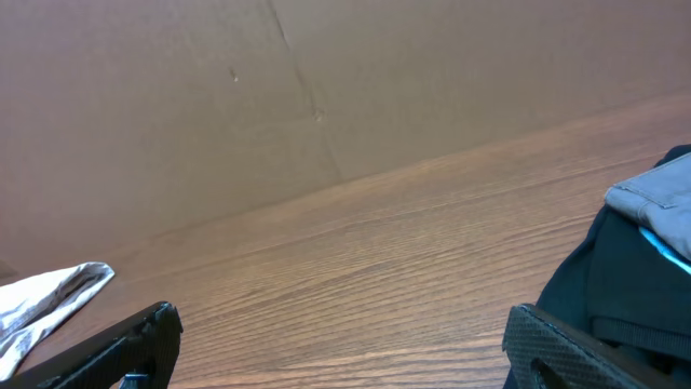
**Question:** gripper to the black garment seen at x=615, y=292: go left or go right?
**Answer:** I'd say right.

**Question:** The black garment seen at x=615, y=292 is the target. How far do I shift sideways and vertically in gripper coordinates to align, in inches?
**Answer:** You'd move 7.6 inches right and 3.8 inches down.

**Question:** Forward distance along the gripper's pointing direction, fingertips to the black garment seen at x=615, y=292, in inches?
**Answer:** That'd be 4.9 inches.

